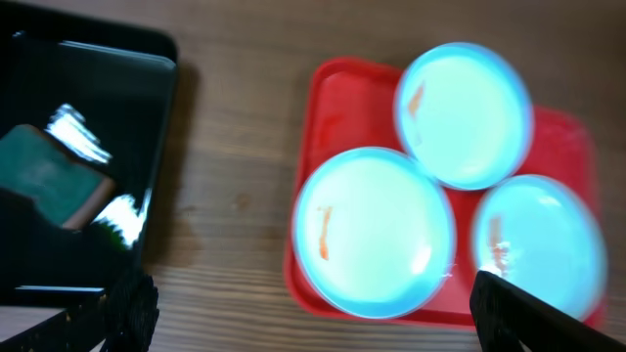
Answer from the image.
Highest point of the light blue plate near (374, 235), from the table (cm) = 1.8
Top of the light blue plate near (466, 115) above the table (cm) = 4.4
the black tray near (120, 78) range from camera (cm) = 34.0
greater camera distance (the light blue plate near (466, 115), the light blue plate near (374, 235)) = light blue plate near (466, 115)
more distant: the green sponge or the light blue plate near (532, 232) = light blue plate
